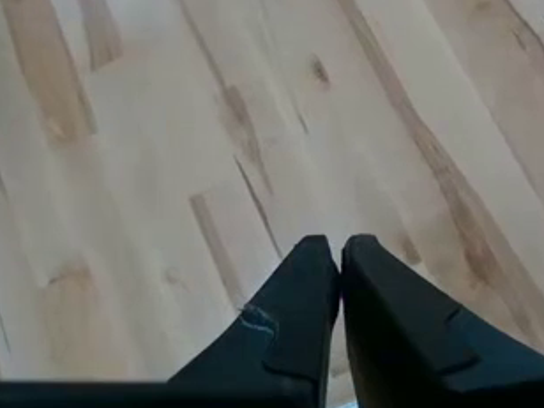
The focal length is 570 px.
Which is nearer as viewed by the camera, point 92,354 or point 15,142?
point 92,354

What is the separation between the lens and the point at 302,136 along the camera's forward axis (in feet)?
1.363

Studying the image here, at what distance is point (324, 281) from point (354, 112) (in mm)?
338

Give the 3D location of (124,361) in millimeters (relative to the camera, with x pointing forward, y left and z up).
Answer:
(416, 104, -110)

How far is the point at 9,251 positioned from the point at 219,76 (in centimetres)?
20.8

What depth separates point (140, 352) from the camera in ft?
1.359

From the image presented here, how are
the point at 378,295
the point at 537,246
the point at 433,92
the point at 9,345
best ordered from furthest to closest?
the point at 9,345
the point at 433,92
the point at 537,246
the point at 378,295

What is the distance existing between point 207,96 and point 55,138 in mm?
126

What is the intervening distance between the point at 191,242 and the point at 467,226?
193 millimetres

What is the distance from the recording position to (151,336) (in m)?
0.415

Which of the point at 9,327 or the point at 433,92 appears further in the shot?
the point at 9,327

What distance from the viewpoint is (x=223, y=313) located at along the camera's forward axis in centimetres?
40.7

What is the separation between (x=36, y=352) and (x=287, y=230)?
0.204 metres

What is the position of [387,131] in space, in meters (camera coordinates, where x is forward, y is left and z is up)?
(0.404, -0.083, 0.052)

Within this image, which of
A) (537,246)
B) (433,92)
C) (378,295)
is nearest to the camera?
(378,295)

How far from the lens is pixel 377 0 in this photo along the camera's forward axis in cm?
42.0

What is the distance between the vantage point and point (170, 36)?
44.7cm

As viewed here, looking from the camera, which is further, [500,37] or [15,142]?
[15,142]

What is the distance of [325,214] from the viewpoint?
40.4 cm

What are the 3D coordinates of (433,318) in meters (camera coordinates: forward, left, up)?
(0.072, -0.020, -0.014)

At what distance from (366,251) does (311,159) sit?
0.318m

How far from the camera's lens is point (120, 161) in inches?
17.28

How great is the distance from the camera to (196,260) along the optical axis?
416 mm
